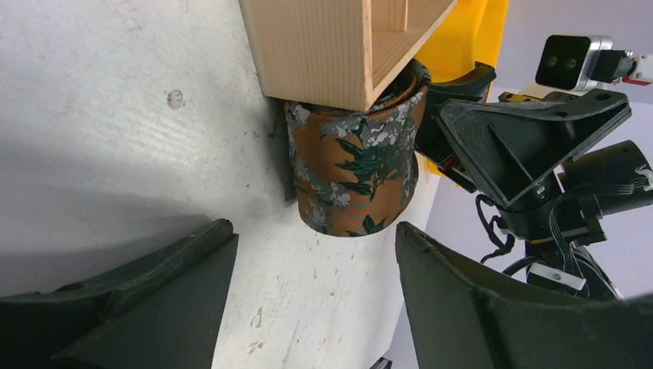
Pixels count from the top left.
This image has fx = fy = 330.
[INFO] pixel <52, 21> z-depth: 8.1 centimetres.
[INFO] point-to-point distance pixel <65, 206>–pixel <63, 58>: 4.0 centimetres.
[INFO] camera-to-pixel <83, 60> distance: 8.9 centimetres.
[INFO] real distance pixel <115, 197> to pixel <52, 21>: 5.1 centimetres.
